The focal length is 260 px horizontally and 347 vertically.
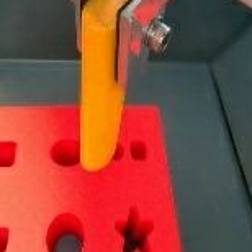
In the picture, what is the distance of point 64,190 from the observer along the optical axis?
25.4 centimetres

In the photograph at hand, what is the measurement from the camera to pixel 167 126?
0.368 metres

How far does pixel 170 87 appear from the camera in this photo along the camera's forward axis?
0.402 meters

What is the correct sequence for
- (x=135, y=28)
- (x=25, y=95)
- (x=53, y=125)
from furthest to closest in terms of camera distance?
(x=25, y=95) > (x=53, y=125) > (x=135, y=28)

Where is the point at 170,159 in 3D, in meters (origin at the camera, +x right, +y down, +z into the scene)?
(0.058, 0.033, 0.346)

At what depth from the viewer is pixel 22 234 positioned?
230mm

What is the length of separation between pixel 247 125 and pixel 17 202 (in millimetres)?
297

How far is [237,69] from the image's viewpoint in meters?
0.392

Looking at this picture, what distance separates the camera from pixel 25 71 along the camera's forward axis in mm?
379

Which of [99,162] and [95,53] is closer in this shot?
[95,53]

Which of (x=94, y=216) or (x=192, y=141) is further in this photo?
(x=192, y=141)

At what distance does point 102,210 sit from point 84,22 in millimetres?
164

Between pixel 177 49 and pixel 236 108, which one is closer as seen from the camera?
pixel 236 108

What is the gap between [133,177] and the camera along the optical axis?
272mm

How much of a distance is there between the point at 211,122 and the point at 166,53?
10.7 centimetres

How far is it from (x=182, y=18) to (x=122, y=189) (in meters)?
0.226

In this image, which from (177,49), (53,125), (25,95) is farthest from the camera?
(177,49)

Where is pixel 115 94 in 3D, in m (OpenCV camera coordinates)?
(-0.007, -0.014, 0.150)

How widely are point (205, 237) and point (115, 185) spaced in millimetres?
120

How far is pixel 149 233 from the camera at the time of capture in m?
0.260

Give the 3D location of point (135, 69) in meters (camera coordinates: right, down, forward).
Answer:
(0.004, -0.022, 0.133)

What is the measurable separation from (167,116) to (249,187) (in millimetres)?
120

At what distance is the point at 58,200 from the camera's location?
0.818ft
